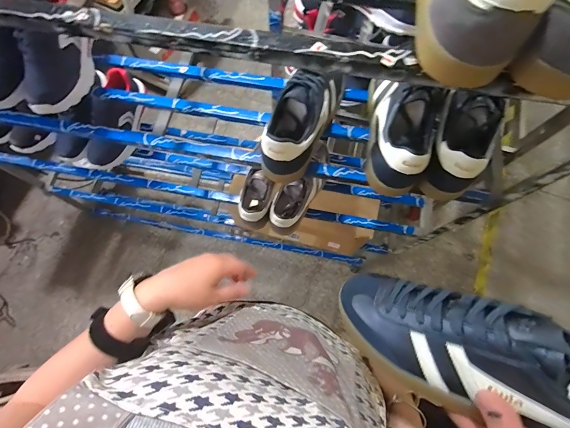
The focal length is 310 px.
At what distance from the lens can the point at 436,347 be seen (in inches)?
11.22

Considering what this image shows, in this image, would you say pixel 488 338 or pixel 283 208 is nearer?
pixel 488 338

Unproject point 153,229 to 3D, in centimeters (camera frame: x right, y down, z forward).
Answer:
(-58.8, 6.5, 136.0)

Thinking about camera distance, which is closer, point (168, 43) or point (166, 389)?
point (166, 389)

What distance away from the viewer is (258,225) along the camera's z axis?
29.80 inches

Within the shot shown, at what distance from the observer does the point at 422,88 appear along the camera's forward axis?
0.454m

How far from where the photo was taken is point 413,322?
302 mm

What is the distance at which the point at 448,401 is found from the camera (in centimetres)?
29.6

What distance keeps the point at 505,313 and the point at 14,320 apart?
1.677 m

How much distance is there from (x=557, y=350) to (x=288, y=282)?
45.98 inches

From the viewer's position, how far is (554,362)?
0.745ft

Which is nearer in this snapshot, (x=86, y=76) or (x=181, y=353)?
(x=181, y=353)

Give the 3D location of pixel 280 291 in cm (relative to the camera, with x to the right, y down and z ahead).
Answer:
(-2.4, 33.5, 135.9)

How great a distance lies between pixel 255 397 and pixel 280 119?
15.84 inches

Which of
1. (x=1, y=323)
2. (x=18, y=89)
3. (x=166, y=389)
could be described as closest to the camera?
(x=166, y=389)

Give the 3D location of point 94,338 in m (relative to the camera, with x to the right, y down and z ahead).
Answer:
(-0.218, 0.142, 0.347)

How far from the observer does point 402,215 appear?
146.6 cm

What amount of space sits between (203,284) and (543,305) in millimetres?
1604

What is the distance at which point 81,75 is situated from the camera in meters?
0.551

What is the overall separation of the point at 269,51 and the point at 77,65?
0.470m

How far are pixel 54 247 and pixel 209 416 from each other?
152.6 cm

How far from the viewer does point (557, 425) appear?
9.22 inches

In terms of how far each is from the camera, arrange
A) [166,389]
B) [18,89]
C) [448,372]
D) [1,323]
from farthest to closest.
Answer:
1. [1,323]
2. [18,89]
3. [448,372]
4. [166,389]
